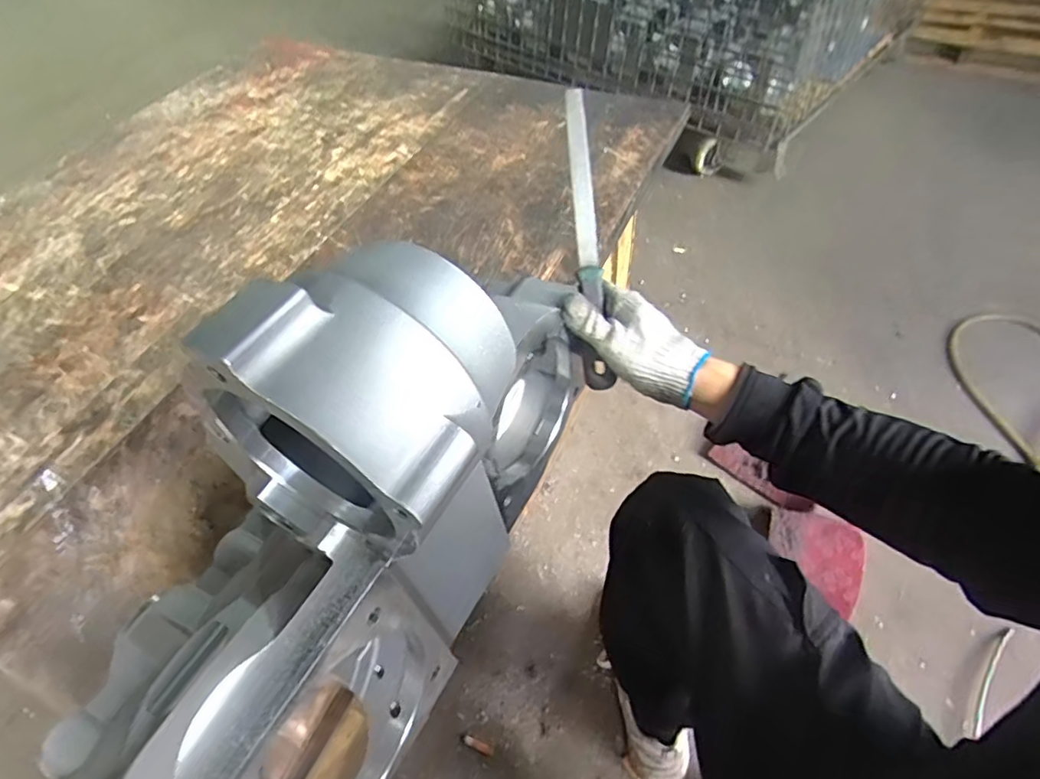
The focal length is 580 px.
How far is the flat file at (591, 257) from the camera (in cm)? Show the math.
Edge pixels: (565, 91), (601, 389)
Physical size ≈ 26.2 cm
Size in pixels = sqrt((601 - 565)^2 + (389 - 91)^2) = 300 px
Depth = focal length * physical size / size in pixels = 580 * 26.2 / 300 = 50.7 cm
